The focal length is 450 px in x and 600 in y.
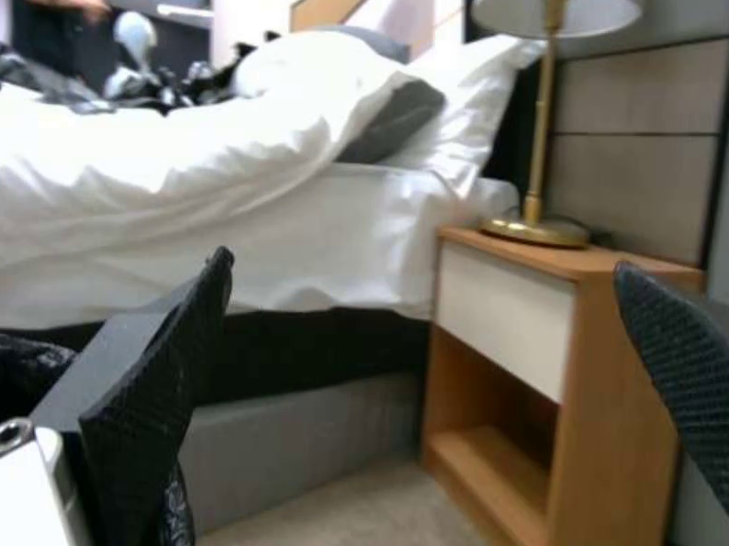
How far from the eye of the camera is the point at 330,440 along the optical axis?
92.2 centimetres

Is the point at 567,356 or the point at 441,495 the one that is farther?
the point at 441,495

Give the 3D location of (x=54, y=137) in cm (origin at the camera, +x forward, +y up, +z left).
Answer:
(61.5, 13.5, 41.0)

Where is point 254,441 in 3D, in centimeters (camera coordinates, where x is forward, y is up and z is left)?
(81.3, -22.8, 19.7)

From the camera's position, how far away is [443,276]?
94.6 cm

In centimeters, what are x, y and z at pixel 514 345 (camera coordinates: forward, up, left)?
(74.7, -9.3, -25.7)

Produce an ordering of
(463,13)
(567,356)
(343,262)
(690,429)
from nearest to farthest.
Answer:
(690,429) → (567,356) → (343,262) → (463,13)

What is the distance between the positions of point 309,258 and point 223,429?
0.883ft

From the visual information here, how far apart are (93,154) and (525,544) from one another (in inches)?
30.77

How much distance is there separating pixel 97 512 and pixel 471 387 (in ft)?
3.289

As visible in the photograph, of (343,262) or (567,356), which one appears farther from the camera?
(343,262)

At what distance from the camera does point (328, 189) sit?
0.832 meters

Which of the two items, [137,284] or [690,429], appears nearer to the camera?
[690,429]

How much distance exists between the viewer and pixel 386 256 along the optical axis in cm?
91.1

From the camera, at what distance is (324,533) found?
768mm

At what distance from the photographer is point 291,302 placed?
0.823 m

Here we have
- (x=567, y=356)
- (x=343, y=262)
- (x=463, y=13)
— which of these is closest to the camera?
(x=567, y=356)

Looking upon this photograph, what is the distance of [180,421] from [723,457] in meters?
0.114

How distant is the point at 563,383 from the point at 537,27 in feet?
1.920

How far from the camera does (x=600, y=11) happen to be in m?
0.824

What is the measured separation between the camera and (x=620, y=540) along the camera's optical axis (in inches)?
30.23

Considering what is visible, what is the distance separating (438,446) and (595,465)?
328 mm

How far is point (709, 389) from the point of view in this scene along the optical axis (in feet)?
0.276
